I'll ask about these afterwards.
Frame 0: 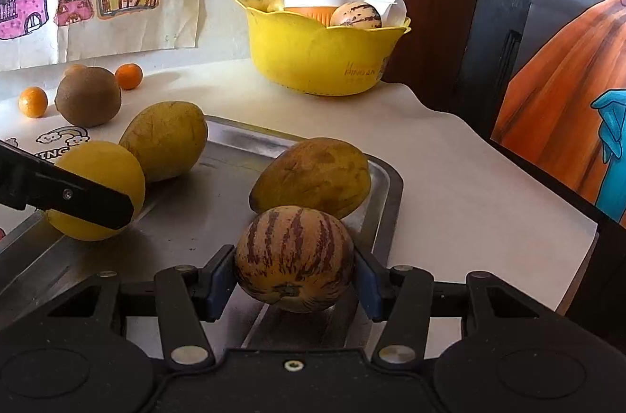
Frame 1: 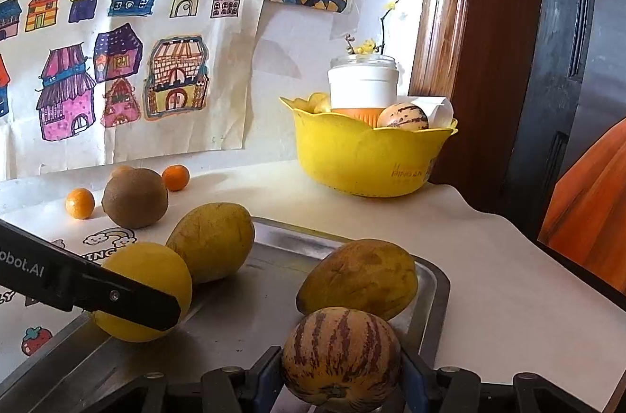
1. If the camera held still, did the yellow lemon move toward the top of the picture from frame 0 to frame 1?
no
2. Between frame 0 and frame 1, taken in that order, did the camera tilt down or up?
up
